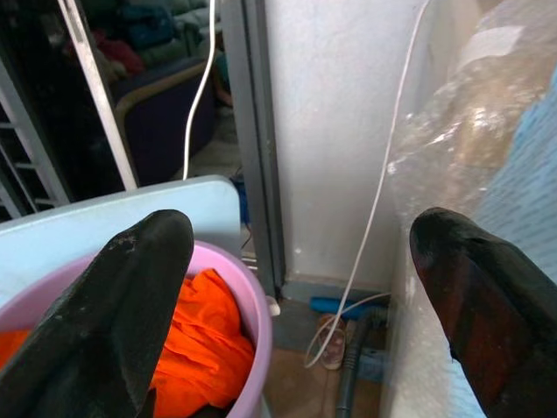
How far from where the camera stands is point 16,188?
46.59 inches

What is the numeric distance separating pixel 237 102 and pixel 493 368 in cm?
80.2

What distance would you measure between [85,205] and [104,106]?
75.6 centimetres

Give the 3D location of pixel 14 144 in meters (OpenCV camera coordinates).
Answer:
(-0.808, -0.198, 1.086)

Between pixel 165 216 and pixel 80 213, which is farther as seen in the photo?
pixel 80 213

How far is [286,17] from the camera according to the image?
0.73 meters

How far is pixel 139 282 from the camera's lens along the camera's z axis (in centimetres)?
6.9

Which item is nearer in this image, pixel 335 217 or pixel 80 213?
pixel 80 213

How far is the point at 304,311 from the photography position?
43.96 inches

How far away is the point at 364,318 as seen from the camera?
98.4 cm

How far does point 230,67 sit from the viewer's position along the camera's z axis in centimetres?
76.8

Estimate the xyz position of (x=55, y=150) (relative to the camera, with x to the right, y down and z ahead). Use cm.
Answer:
(-72.5, -19.1, 115.5)

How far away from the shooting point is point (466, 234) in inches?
3.16

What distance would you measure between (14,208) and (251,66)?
3.181 feet

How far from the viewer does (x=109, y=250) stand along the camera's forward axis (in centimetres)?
7.2

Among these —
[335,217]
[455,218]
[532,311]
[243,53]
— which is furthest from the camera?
[335,217]

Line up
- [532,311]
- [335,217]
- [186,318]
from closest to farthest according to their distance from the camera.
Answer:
[532,311] < [186,318] < [335,217]

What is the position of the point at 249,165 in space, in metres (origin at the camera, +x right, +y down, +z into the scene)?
(-0.073, -0.109, 0.889)

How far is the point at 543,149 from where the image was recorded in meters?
0.19

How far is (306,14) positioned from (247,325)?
0.62 meters

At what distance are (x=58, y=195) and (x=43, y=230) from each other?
30.11 inches

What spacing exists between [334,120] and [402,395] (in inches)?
23.90

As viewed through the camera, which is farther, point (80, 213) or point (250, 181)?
point (250, 181)
